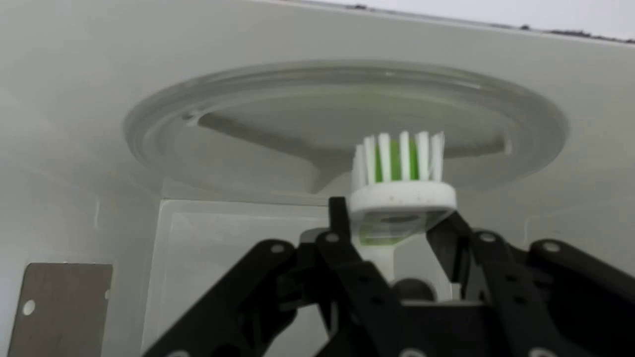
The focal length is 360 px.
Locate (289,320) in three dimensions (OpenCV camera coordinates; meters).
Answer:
(-0.010, 0.047, 0.122)

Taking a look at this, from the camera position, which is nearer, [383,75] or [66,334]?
[383,75]

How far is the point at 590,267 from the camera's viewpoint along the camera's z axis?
0.107m

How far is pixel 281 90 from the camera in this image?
0.153 meters

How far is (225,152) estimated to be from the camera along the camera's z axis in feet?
0.780

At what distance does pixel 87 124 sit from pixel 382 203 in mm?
161

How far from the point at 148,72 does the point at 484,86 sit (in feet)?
0.442

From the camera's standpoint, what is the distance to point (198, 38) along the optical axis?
0.123 metres

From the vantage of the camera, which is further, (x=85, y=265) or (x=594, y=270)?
(x=85, y=265)

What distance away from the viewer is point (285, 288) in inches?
4.55

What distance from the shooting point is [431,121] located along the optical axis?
0.188 m

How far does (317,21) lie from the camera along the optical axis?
0.367 ft

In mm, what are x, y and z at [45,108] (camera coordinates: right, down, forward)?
(-131, -34, 174)

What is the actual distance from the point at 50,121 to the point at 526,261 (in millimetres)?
225

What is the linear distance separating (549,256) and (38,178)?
23.4 centimetres

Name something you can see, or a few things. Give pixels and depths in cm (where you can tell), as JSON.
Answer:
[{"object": "brush", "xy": [402, 198], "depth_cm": 13.7}, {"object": "glass turntable", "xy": [322, 119]}, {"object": "handle", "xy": [381, 260]}]

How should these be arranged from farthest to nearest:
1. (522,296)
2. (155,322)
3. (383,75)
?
(155,322), (383,75), (522,296)

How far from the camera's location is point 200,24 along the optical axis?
0.376 ft
